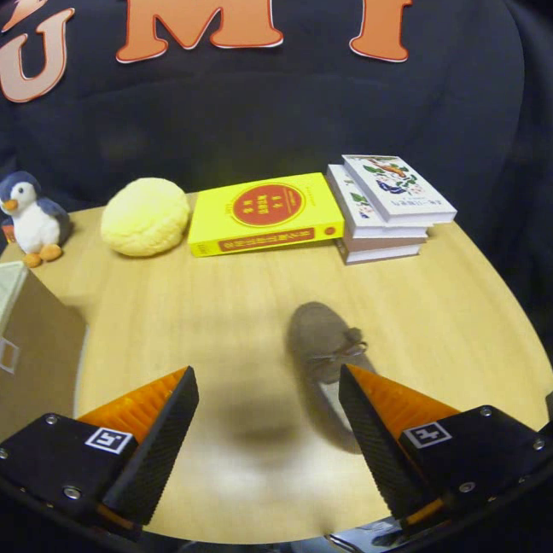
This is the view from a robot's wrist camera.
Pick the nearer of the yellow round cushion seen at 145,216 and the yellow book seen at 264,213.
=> The yellow round cushion.
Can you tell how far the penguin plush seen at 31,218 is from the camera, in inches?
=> About 16in.
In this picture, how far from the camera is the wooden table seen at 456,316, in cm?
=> Looks like 37cm.
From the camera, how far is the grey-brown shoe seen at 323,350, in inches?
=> 11in, roughly.
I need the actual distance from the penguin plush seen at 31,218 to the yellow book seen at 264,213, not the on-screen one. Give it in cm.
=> Around 48cm.
